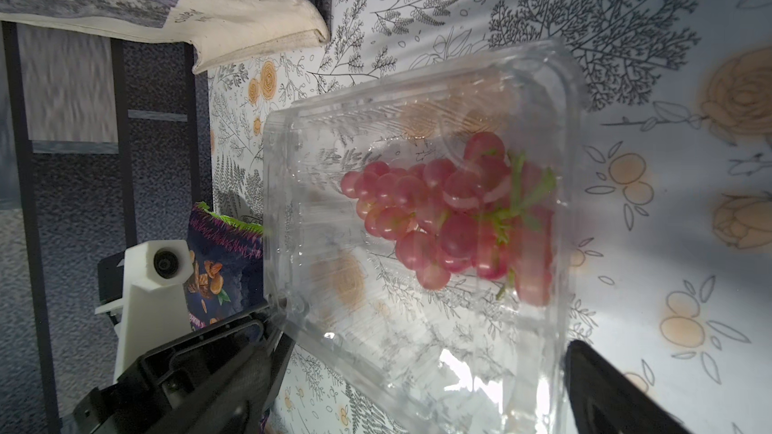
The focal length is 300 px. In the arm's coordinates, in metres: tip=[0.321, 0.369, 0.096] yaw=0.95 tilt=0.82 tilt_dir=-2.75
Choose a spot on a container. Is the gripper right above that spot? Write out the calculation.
Container: pixel (451, 355)
Where the gripper would land: (522, 284)
Error right in the picture ≈ -0.042 m
Error up in the picture ≈ -0.052 m
Picture right, in the arm's axes = (cos(yaw), sin(yaw)) = (cos(0.95), sin(0.95)) = (0.582, 0.813)
Picture up, in the arm's axes = (-sin(yaw), cos(yaw)) = (-0.813, 0.582)
Move = error right × picture right + error up × picture up = -0.042 × (0.582, 0.813) + (-0.052) × (-0.813, 0.582) = (0.018, -0.064) m
Goal = tip + move = (0.321, 0.369) + (0.018, -0.064) = (0.339, 0.305) m
Distance to move = √(0.018² + (-0.064)²) = 0.066 m
Lined up (within 0.02 m)? 0.066 ≥ 0.02, so no
